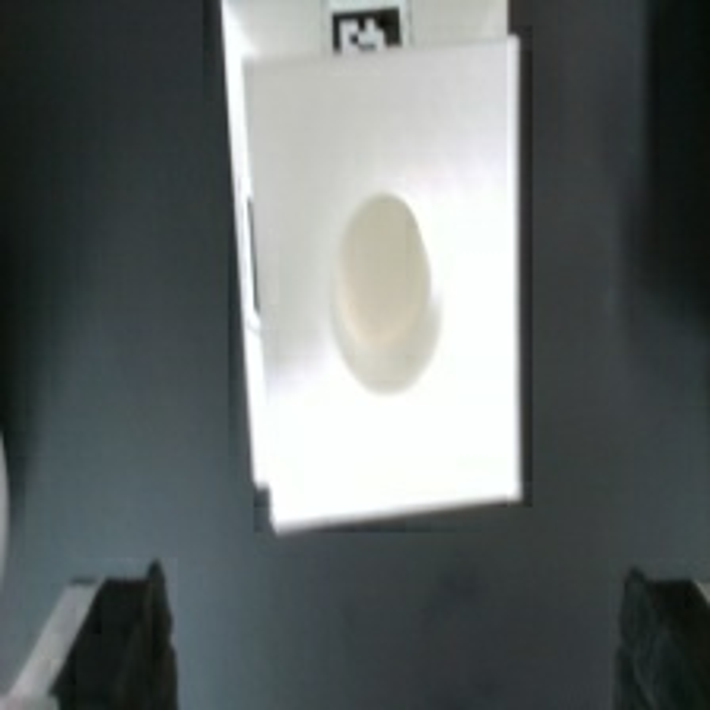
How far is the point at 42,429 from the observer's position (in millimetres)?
173

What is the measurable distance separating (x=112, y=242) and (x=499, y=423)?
129 mm

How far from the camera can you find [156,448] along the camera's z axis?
175mm

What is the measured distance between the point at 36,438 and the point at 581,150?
7.62 inches

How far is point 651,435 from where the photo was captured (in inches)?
7.11

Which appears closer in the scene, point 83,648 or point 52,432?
point 83,648

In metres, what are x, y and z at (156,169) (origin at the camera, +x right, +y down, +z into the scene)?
(-0.066, -0.033, 0.164)

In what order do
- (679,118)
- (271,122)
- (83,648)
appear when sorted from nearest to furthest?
(83,648) < (271,122) < (679,118)

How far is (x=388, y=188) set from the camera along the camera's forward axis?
0.347ft

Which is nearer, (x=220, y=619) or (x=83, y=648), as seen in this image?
(x=83, y=648)

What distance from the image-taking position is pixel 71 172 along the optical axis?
0.163 meters

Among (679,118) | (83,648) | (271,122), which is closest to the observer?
(83,648)

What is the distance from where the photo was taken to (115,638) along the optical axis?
0.231 feet

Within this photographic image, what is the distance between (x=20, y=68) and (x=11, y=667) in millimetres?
120

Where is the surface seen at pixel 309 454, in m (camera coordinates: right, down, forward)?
(-0.011, 0.013, 0.111)

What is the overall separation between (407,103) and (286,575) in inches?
4.53

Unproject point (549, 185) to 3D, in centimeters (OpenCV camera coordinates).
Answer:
(6.4, -3.1, 16.9)

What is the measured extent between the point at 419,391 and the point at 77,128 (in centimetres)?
12.4

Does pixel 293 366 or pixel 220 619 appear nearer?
pixel 293 366

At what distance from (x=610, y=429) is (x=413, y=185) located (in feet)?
0.372

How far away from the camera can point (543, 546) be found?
0.606ft

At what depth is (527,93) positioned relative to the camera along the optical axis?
0.540ft

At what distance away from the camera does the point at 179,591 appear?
18.2 centimetres
